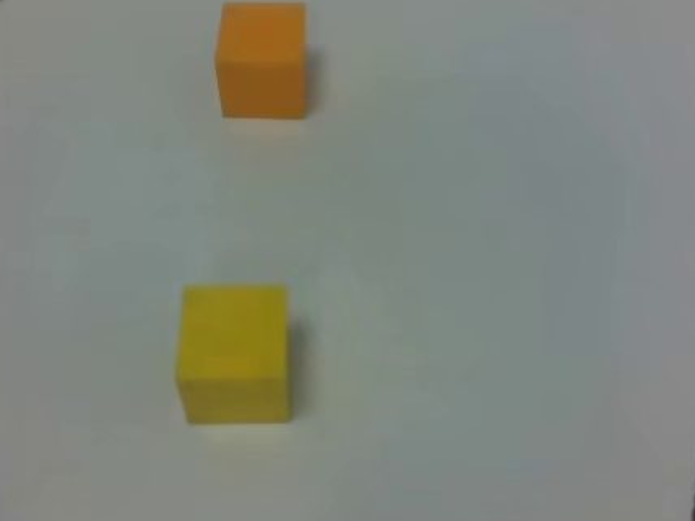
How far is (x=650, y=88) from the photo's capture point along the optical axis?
492 millimetres

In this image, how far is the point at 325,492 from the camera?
1.184 feet

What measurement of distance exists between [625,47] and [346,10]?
0.143 meters

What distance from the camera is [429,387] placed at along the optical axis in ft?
1.275

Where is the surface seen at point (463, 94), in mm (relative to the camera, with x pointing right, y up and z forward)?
(56, 81, 482)

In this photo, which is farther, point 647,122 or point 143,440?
point 647,122

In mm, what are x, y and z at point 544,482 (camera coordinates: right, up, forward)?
(72, -81, 369)

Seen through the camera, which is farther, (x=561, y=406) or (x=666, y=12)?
(x=666, y=12)

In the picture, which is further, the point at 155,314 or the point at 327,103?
the point at 327,103

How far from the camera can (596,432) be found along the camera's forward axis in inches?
15.05

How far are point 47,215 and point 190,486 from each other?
14.1cm

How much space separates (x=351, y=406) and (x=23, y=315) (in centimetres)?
13.7

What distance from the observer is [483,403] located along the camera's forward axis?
1.266 ft

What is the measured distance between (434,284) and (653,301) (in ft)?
0.296

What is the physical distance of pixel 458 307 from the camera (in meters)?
0.411

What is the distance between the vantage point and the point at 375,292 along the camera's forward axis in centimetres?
41.2

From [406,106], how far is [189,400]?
7.57 inches

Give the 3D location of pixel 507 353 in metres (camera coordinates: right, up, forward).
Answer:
(0.064, -0.037, 0.399)

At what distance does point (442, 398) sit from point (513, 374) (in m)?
0.031

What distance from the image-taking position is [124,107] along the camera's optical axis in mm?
464

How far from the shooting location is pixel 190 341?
0.353 meters
